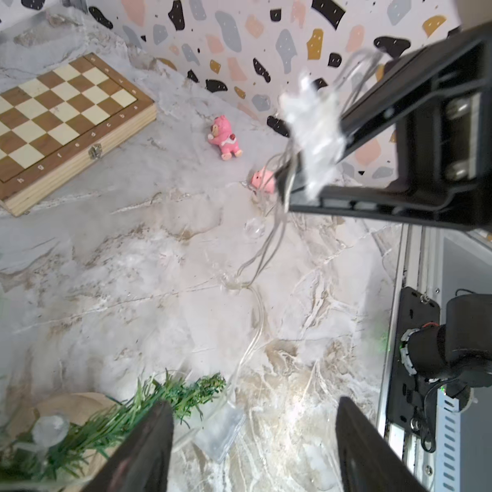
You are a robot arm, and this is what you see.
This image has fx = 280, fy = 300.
I want to know how far the pink toy at [220, 137] is from the camera. (Unit: cm) Number only.
=> 44
How far does the hand have to reach forward to get level with the wooden chessboard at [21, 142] (cm)? Number only.
=> 29
How far should the fingers shift up or down, in the wrist frame, to be in line with the pink toy at [220, 137] (cm)? Number only. Count down as positive.
=> -5
Left or right of the claw is the wooden chessboard?
=> left
Could you work out how far sideways the hand needs to shift to line up with the pink toy at [220, 137] (cm)? Number only. Count right as positive.
=> -6
